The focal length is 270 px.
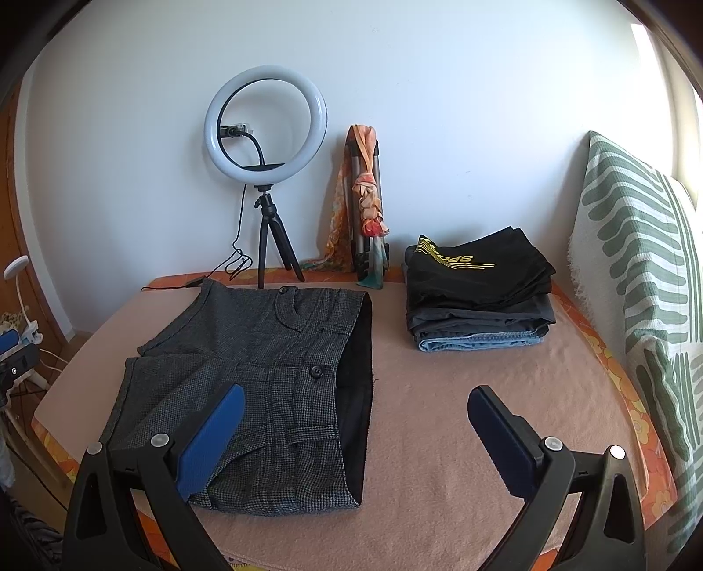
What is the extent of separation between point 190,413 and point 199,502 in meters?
0.13

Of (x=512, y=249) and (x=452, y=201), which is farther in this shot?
(x=452, y=201)

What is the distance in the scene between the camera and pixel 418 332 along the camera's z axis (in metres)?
0.37

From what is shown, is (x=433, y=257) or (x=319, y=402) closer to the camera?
(x=319, y=402)

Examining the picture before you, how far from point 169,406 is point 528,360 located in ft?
1.68

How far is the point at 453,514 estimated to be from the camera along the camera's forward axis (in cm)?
19.0

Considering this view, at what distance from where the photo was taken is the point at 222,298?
1.628 feet

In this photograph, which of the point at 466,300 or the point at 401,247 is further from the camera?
the point at 401,247

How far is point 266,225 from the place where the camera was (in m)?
0.52

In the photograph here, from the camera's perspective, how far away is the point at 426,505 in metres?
0.20

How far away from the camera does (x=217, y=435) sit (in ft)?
0.25

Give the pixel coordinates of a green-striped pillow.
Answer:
[637, 281]

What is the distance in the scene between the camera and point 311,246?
63.3 centimetres

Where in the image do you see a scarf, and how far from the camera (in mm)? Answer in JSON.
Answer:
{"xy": [365, 207], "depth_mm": 467}

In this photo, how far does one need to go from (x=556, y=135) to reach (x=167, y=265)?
1.12m

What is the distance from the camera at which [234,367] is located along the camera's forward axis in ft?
1.11

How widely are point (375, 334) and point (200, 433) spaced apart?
0.37 meters

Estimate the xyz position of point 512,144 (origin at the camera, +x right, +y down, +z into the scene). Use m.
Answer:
(0.344, -0.347, 0.442)

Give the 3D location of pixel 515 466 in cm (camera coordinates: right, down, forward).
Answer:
(5.0, 5.1, 6.3)

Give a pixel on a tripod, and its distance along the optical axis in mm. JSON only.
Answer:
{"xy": [264, 128], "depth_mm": 478}
